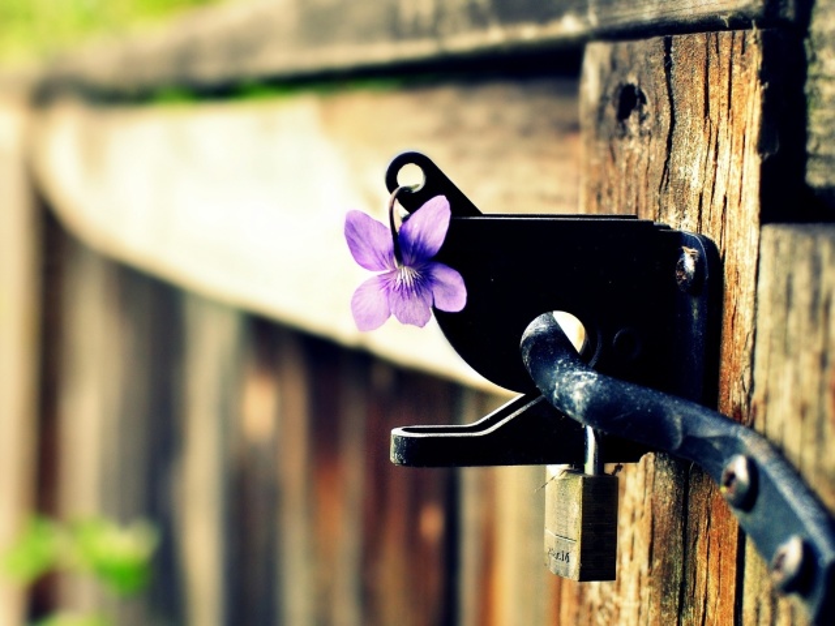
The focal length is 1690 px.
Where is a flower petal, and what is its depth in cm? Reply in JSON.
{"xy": [424, 231], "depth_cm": 36.0}
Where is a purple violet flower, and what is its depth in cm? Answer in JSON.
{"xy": [403, 268], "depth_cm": 36.4}
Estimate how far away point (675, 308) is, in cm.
38.5
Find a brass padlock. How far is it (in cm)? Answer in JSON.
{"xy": [582, 519], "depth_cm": 38.2}
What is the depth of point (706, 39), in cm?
38.5
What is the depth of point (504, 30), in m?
0.512
